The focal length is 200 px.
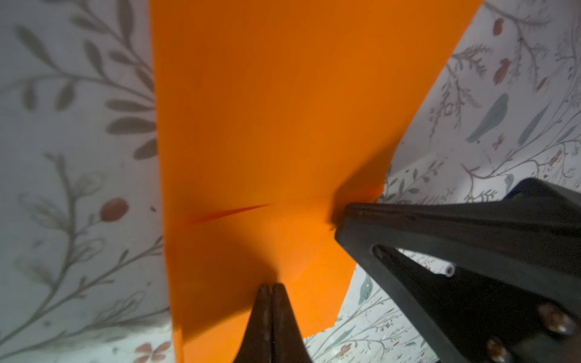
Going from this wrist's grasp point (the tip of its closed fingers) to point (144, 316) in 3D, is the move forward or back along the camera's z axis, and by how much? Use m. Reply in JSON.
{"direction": "back", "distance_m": 0.018}

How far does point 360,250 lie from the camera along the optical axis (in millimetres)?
87

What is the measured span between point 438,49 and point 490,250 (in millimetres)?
72

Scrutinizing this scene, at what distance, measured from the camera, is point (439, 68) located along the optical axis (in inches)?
3.38

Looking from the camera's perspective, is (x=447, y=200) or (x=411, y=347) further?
(x=411, y=347)

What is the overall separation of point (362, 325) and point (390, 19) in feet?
0.61

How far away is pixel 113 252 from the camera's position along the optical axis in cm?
6.3

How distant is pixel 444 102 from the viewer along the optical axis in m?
0.10

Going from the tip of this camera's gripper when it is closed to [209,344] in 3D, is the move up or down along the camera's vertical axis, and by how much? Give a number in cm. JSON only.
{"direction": "down", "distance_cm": 2.2}

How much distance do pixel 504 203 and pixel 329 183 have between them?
0.07 metres

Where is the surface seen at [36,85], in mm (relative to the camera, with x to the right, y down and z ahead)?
(-50, -19, 43)

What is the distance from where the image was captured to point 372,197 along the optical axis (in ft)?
0.33

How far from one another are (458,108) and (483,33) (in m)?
0.03

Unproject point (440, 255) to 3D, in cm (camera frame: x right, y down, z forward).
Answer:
(5.9, 2.5, 7.1)

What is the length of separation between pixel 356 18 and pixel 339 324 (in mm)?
165

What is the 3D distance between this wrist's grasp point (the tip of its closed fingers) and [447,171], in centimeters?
12.2

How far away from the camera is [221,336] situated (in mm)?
96

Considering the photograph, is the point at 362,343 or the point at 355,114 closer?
the point at 355,114

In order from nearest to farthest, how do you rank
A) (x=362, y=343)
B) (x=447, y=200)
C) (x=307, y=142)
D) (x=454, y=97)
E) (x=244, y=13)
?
1. (x=244, y=13)
2. (x=307, y=142)
3. (x=454, y=97)
4. (x=447, y=200)
5. (x=362, y=343)

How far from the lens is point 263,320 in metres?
0.07

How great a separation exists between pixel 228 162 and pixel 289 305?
0.184ft

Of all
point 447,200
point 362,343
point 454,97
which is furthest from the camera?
point 362,343

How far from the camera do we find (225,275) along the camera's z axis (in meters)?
0.08

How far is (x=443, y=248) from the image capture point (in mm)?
70

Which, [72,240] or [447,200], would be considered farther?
[447,200]

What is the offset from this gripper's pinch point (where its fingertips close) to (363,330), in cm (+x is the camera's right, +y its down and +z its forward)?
(7.5, 6.4, 7.1)

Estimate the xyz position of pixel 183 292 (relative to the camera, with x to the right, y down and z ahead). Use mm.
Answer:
(-34, 40, 78)
